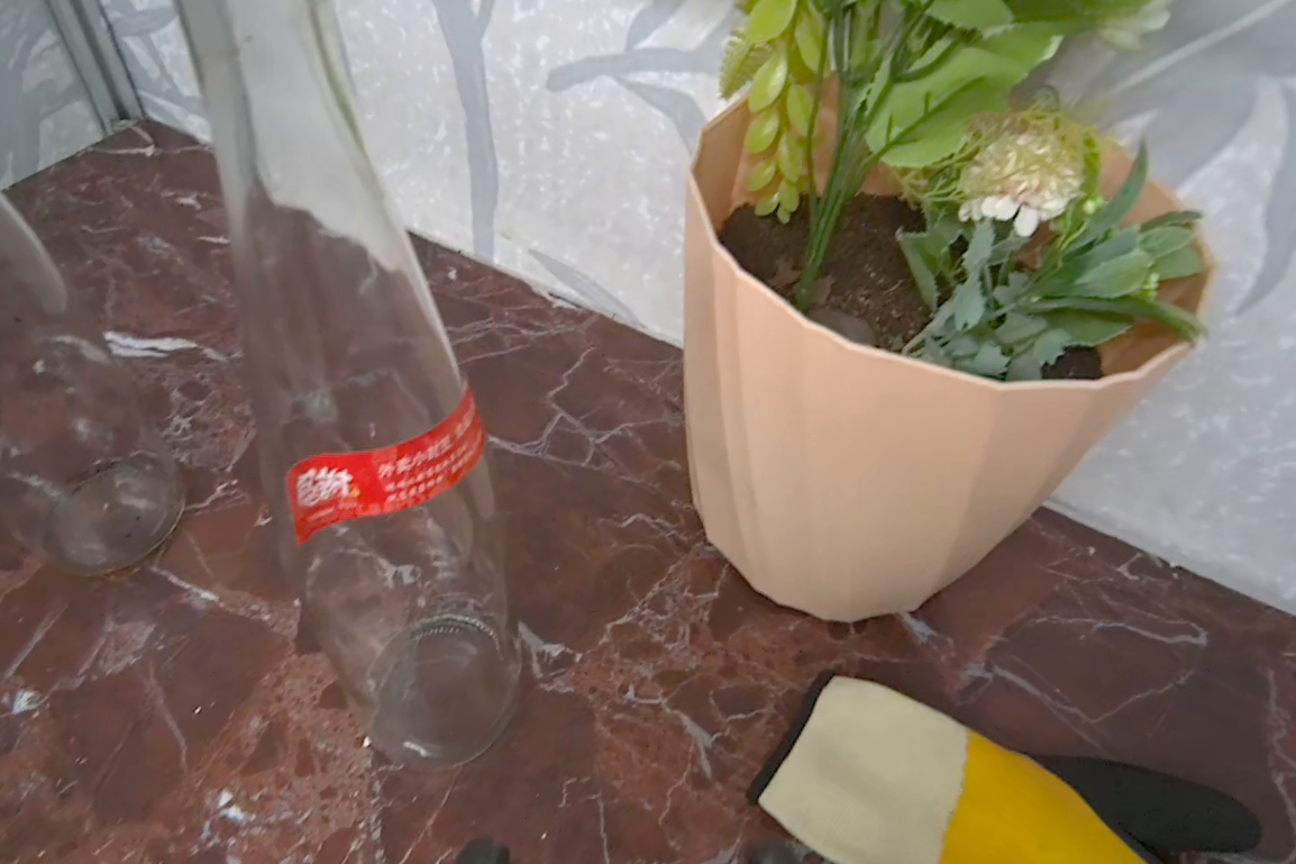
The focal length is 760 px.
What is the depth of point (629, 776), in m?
0.33
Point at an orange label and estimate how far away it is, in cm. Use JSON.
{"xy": [343, 487], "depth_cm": 19.9}
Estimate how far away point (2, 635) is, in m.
0.36
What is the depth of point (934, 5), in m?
0.24
